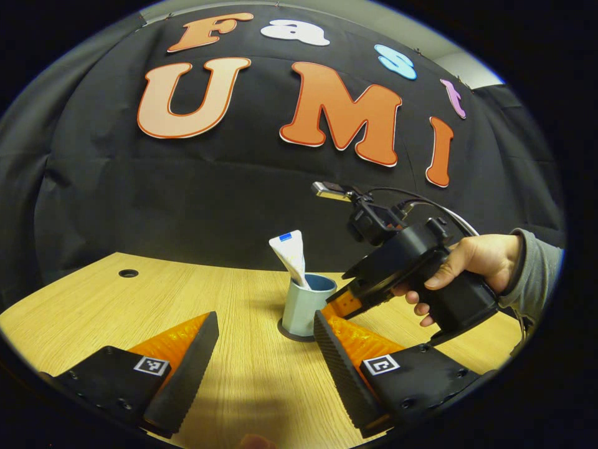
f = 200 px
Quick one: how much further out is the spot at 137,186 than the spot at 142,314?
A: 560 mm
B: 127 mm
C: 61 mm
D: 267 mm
B
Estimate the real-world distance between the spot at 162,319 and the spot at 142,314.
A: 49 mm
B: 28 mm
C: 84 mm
A
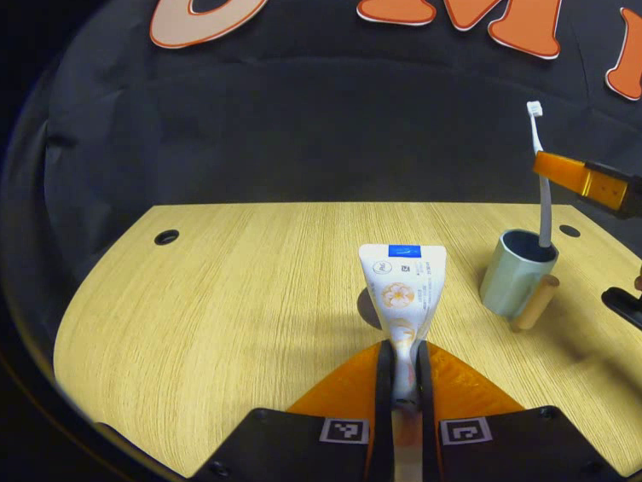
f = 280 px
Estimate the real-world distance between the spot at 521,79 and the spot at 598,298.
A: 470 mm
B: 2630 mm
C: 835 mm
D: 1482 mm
A
